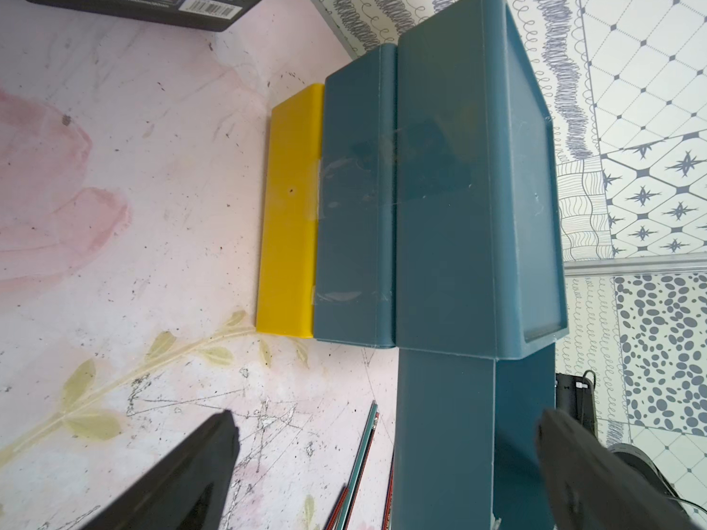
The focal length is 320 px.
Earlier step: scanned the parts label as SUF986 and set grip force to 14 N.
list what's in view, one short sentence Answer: A teal boxy unit with a yellow part, some pencils, a pale stained tabletop, a dark box with a barcode, a patterned floor with black items on it, and the two gripper fingers.
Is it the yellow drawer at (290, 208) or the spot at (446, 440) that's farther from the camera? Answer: The yellow drawer
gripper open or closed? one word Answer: Open
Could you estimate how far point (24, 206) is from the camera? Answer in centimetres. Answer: 20.2 cm
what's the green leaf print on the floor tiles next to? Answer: The leaf print is on the tabletop, not the floor tiles.
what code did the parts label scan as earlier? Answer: The parts label scanned as SUF986.
